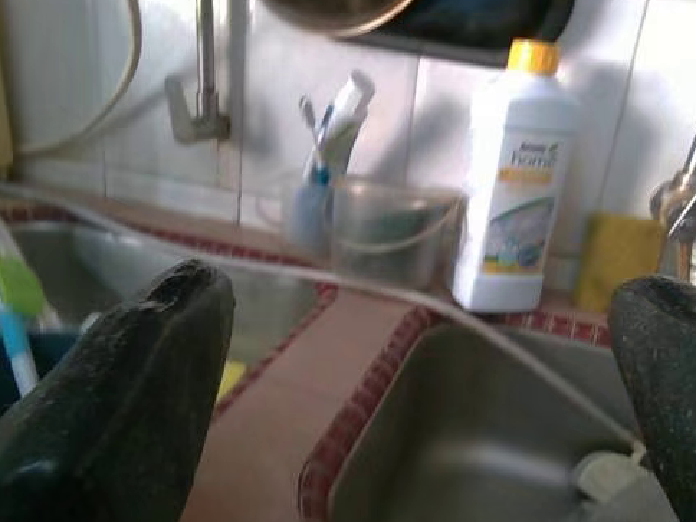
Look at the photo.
Operator: Distance of the point at [143, 180] relative to the point at [141, 331]? Measure in cm.
Robot: 69.1 centimetres
Operator: Estimate the distance that separates the point at [216, 305] and the point at [410, 376]. Measure in cm.
Robot: 39.1 centimetres
Operator: Which is closer to the camera if you compare the point at [410, 376] and the point at [141, 331]?
Robot: the point at [141, 331]
Operator: The point at [143, 180] or the point at [216, 305]: which one is nearer the camera?
Robot: the point at [216, 305]
Operator: is the point at [334, 33] closer than 70 centimetres to the camera
(yes/no)
Robot: yes
